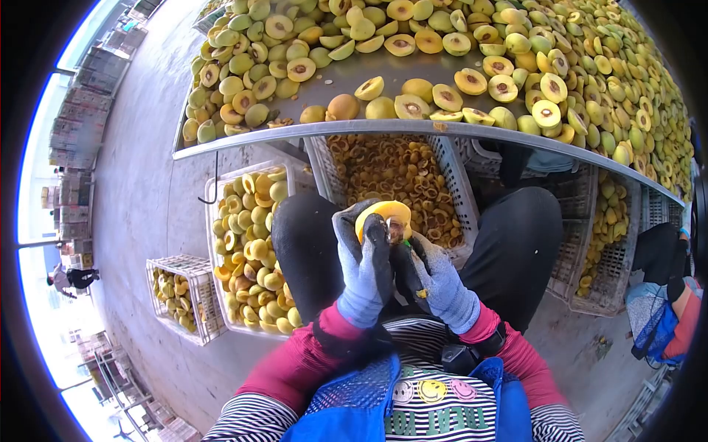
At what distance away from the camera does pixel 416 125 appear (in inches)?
12.70

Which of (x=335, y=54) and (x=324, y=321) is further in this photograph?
(x=335, y=54)

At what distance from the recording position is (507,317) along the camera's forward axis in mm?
282

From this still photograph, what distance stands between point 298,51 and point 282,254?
429 millimetres

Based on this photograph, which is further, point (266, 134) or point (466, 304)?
point (266, 134)

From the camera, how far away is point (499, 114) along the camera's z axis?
0.312 metres

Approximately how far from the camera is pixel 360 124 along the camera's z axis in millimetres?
339

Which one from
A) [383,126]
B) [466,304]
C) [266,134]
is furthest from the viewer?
[266,134]

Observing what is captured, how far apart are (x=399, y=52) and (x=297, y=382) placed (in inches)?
23.68

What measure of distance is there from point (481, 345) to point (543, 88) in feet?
1.533

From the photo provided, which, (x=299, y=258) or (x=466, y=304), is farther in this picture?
(x=299, y=258)

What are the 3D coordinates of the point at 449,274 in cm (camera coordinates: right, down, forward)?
(9.6, 5.4, 24.1)

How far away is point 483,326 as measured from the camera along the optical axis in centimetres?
23.8

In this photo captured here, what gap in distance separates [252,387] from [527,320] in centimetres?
44.4

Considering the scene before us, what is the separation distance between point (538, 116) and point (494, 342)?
38.4 cm

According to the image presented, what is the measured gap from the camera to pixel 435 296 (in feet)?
0.762

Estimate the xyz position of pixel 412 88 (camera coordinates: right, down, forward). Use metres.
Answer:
(0.086, -0.247, 0.343)

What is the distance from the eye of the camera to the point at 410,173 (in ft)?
2.255

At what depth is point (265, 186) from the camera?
599 mm

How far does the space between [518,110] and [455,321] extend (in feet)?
1.460

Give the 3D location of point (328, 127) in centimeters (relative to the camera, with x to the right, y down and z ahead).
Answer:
(-5.9, -16.7, 35.0)

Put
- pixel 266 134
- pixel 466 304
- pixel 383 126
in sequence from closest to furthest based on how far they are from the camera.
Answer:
1. pixel 466 304
2. pixel 383 126
3. pixel 266 134

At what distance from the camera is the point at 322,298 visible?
35.0 centimetres
